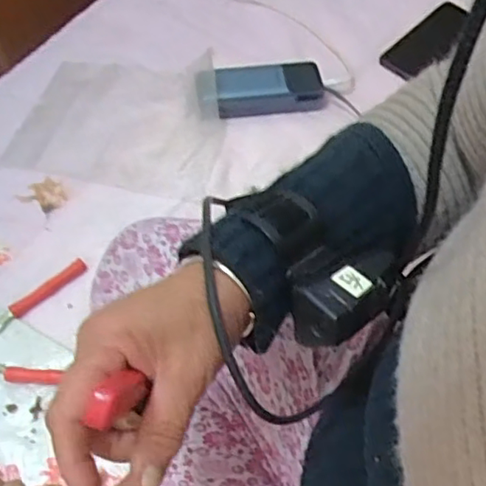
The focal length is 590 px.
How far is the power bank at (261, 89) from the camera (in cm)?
73.8
